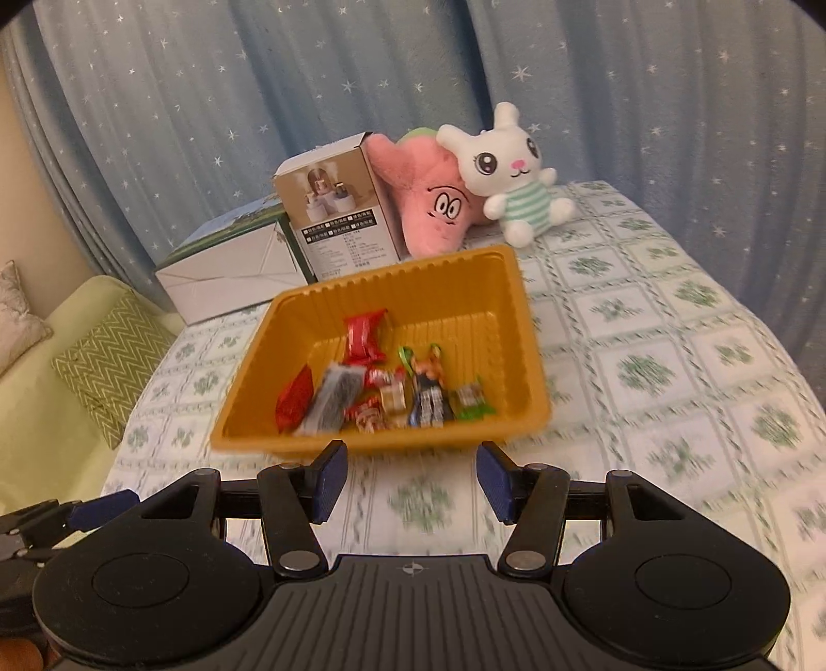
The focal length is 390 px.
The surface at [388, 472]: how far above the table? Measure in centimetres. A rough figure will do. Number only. 0
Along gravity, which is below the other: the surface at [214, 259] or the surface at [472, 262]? surface at [472, 262]
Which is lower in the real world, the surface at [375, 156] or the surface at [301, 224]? surface at [301, 224]
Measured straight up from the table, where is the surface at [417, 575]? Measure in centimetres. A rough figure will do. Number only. 20
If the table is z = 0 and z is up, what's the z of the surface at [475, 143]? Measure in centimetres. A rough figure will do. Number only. 14
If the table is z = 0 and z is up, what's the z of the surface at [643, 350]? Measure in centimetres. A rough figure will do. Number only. 0
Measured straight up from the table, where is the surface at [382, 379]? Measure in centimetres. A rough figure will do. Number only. 2
